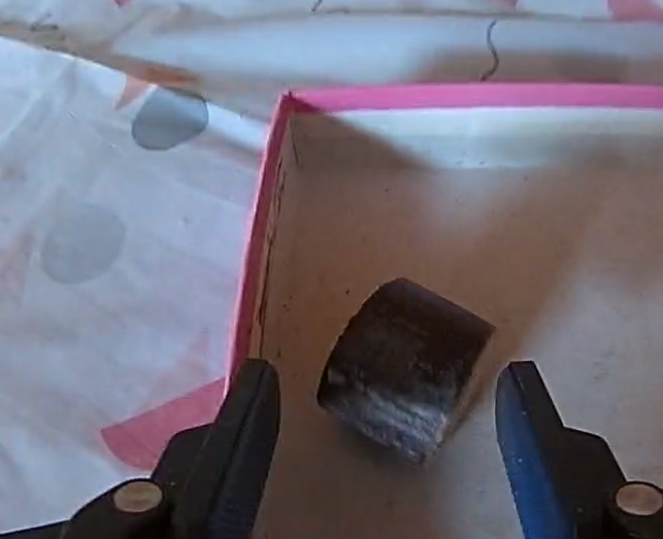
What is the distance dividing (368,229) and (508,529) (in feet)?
0.30

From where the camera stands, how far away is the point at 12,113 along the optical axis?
233mm

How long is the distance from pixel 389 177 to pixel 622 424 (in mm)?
98

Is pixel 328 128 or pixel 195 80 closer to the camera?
pixel 328 128

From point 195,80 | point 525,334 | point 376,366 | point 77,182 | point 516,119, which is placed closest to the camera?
point 376,366

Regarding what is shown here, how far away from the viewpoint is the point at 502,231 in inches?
6.95

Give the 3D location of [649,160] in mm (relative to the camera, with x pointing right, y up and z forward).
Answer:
(102, 34, 184)

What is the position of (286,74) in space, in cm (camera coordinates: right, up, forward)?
(-1.7, 7.1, 22.6)

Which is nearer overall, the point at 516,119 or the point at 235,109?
the point at 516,119

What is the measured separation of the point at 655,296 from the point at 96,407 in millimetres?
155

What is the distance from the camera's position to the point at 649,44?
21.0 centimetres

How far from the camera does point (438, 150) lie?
0.612 ft

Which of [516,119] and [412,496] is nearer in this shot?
[412,496]

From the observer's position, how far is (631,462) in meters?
0.14

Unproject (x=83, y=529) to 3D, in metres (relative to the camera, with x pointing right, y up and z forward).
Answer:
(-0.032, -0.033, 0.071)

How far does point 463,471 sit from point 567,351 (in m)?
0.04

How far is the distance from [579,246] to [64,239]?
160mm

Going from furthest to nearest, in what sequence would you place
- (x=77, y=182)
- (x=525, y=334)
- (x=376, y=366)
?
1. (x=77, y=182)
2. (x=525, y=334)
3. (x=376, y=366)

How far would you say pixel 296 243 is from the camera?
0.585ft

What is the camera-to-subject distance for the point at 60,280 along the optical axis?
0.18 meters

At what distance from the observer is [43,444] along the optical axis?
154 millimetres

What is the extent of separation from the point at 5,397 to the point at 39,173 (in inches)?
3.44

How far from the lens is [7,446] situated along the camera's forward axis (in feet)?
0.50
